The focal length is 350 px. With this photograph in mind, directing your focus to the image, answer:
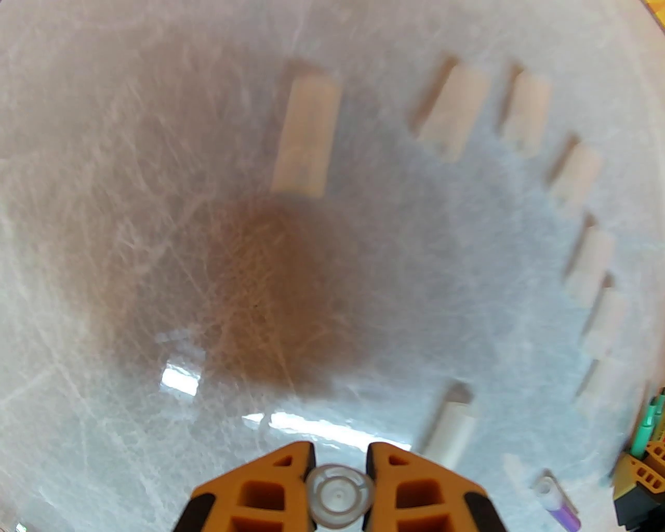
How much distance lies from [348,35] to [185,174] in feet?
0.240

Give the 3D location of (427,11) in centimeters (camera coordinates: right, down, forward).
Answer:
(3.8, -10.6, 10.1)

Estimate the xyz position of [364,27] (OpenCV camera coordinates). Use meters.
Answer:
(0.012, -0.090, 0.098)

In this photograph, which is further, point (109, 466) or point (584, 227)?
point (584, 227)

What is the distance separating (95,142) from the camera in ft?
0.290

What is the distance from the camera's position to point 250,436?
115 millimetres

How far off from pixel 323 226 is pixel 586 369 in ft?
0.524

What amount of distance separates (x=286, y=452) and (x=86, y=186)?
103mm

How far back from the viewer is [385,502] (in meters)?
0.060

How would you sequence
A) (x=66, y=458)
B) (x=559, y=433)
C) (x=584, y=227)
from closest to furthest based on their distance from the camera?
1. (x=66, y=458)
2. (x=584, y=227)
3. (x=559, y=433)

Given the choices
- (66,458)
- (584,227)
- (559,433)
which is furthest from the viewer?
(559,433)

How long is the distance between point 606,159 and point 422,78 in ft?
0.374

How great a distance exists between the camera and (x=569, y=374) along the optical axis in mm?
142

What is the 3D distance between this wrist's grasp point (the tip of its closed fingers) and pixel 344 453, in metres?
0.039

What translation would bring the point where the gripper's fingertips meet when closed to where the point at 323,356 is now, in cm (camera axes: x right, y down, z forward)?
(0.3, -2.0, 2.3)

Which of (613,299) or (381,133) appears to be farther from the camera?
(613,299)

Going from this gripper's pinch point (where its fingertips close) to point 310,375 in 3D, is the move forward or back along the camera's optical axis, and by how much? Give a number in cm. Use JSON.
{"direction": "forward", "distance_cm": 2.3}

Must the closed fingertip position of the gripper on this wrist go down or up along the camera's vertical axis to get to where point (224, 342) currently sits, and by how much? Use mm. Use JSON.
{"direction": "up", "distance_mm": 26}

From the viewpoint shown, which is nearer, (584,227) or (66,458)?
(66,458)

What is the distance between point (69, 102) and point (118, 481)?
0.153 m

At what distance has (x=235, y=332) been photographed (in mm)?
108

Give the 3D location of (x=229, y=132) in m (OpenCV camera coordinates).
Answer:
(-0.031, -0.045, 0.098)

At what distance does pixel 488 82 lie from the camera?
11.0 centimetres

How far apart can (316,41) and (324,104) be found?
0.083 feet

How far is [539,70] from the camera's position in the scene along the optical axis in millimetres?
113

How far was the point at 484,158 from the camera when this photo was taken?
11.4 centimetres

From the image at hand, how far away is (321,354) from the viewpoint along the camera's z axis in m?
0.114
